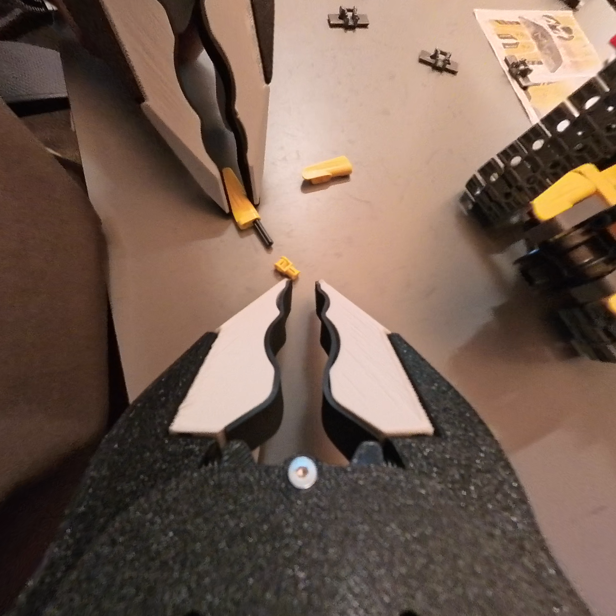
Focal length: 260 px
The z-distance from the camera to the surface at (270, 248) is 6.8 inches.
From the camera, the surface at (256, 106) is more distant than the surface at (435, 414) by 3.1 inches.
The vector from the surface at (465, 143) to the surface at (321, 108) has a length of 4.9 inches.
The vector from the surface at (150, 162) to the surface at (368, 417) has a length of 8.2 inches.
